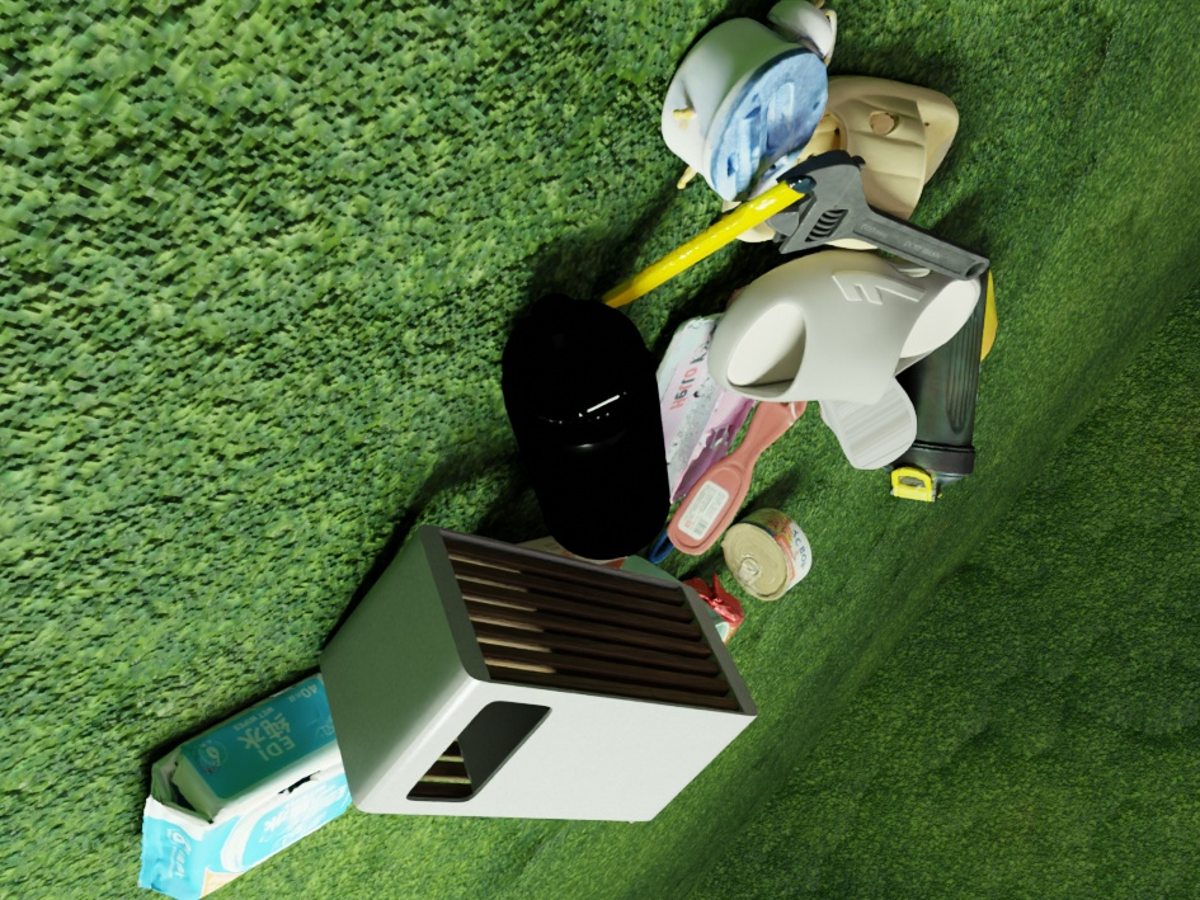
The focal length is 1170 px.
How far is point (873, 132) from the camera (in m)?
0.743
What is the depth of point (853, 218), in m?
0.742
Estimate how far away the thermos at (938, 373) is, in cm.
107.3
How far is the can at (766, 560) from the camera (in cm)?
117.9
